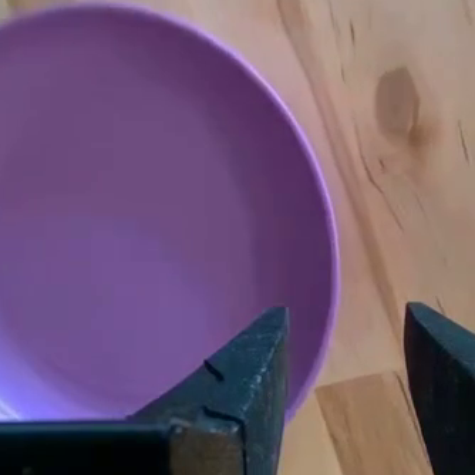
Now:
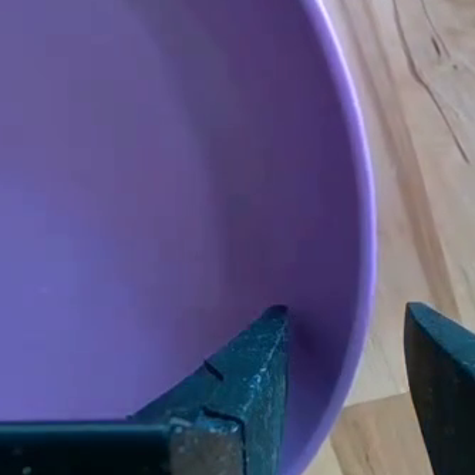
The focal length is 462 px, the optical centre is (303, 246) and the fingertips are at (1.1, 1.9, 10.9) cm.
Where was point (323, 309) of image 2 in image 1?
[306, 308]
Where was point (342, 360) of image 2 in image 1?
[319, 345]
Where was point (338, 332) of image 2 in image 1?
[317, 325]
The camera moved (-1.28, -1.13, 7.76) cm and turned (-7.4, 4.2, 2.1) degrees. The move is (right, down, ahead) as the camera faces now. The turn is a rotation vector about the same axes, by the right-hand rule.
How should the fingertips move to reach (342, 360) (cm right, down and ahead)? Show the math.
In image 1: (319, 345)
Lens distortion: small
Without the rotation = (319, 345) rotated by (7.4, -4.2, -2.1) degrees = (288, 284)
Disparity in y = 284 - 360 = -76 px
Pixels from centre = 284 - 246 = 38 px
Depth = (focal length * move down - pixels from centre * move ahead) / disparity = (462 * (-1.13) - 38 * 7.76) / (-76) = (-522.06 - 294.88) / (-76) = -816.94 / (-76) = 10.7 cm
Right of the camera = (x - centre x) * depth / focal length = (342 - 303) * 10.7 / 462 = 0.9 cm
Down from the camera = (y - centre y) * depth / focal length = (360 - 246) * 10.7 / 462 = 2.6 cm
From the fingertips = (right, down, depth) - fingertips = (0.9, 2.6, 10.7) - (1.1, 1.9, 10.9) = (-0.2, 0.7, -0.2) cm
Would the fingertips close on that exact spot? yes
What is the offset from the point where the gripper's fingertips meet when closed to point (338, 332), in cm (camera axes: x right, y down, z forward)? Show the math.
In image 1: (317, 325)
Lens distortion: small
Without the rotation = (317, 325) rotated by (7.4, -4.2, -2.1) degrees = (285, 265)
Disparity in y = 265 - 332 = -67 px
Pixels from centre = 265 - 246 = 19 px
Depth = (focal length * move down - pixels from centre * move ahead) / disparity = (462 * (-1.13) - 19 * 7.76) / (-67) = (-522.06 - 147.44) / (-67) = -669.5 / (-67) = 10.0 cm
Right of the camera = (x - centre x) * depth / focal length = (338 - 303) * 10.0 / 462 = 0.8 cm
Down from the camera = (y - centre y) * depth / focal length = (332 - 246) * 10.0 / 462 = 1.9 cm
From the fingertips = (right, down, depth) - fingertips = (0.8, 1.9, 10.0) - (1.1, 1.9, 10.9) = (-0.3, 0.0, -0.9) cm
Would the fingertips close on that exact spot? yes
